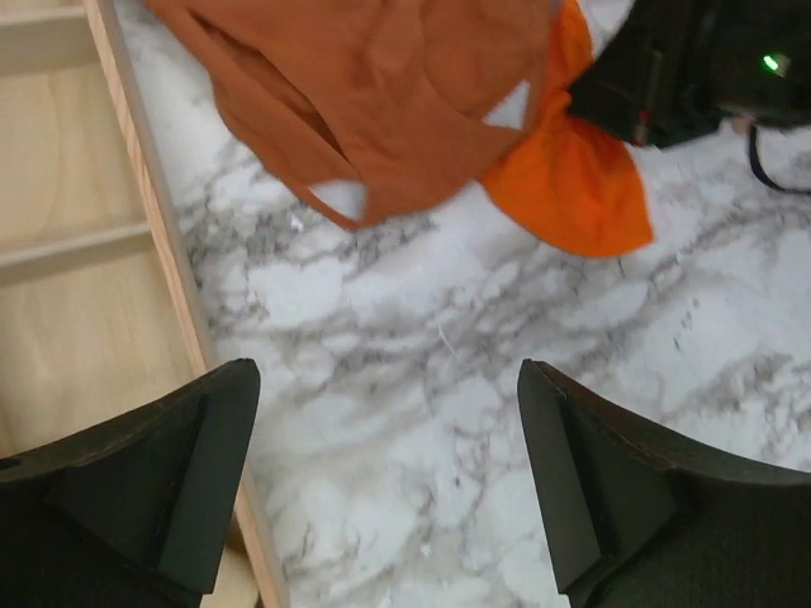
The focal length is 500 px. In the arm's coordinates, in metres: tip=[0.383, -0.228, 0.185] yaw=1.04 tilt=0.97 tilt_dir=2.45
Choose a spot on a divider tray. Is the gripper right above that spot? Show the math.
Divider tray: at (152, 228)
Where the gripper would land: (335, 360)
Gap right in the image: about -0.095 m
Gap up in the image: about 0.066 m
Image right, in the arm's axes = (cos(yaw), sin(yaw)) = (cos(1.04), sin(1.04)) = (0.506, 0.862)
Image up, in the arm's axes = (-sin(yaw), cos(yaw)) = (-0.862, 0.506)
Move = gap right * image right + gap up * image up = -0.095 * (0.506, 0.862) + 0.066 * (-0.862, 0.506) = (-0.105, -0.048) m
Target = tip + move = (0.383, -0.228) + (-0.105, -0.048) = (0.278, -0.276) m
Length of the move = sqrt((-0.105)^2 + (-0.048)^2) = 0.115 m
Lined up (within 0.02 m)? 0.115 >= 0.02, so no
